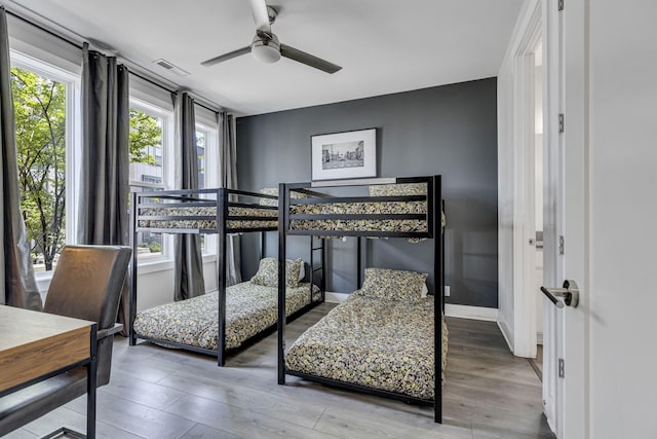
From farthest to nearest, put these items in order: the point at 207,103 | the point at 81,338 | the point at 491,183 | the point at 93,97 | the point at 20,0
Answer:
the point at 207,103, the point at 491,183, the point at 93,97, the point at 20,0, the point at 81,338

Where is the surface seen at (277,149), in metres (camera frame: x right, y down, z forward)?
(-0.73, -1.00, 4.21)

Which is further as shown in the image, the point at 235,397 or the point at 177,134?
the point at 177,134

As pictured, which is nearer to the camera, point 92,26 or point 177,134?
point 92,26

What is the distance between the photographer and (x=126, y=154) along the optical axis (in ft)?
9.48

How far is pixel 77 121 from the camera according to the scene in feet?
8.66

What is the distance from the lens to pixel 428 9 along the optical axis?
2156 mm

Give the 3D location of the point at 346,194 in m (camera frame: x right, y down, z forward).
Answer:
(0.23, -0.32, 3.82)

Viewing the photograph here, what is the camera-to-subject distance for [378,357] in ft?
6.04

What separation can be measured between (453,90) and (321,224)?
251 cm

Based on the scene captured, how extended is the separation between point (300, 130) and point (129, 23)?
2.14m

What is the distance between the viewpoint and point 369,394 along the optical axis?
1.86 metres

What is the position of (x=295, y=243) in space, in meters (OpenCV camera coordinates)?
(-0.47, 0.33, 4.10)

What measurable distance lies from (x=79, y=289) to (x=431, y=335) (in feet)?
7.13

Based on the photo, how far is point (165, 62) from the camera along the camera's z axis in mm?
2891

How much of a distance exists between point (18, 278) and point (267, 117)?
3.18 meters

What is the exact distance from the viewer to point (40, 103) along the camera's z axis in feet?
8.15

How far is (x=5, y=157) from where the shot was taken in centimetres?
207

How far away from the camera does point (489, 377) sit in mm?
2045

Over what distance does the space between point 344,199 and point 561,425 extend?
154 centimetres

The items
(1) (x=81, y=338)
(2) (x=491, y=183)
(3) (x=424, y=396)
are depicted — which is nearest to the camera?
(1) (x=81, y=338)

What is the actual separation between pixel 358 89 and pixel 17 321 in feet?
11.3

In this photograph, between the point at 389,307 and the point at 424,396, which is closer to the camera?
the point at 424,396
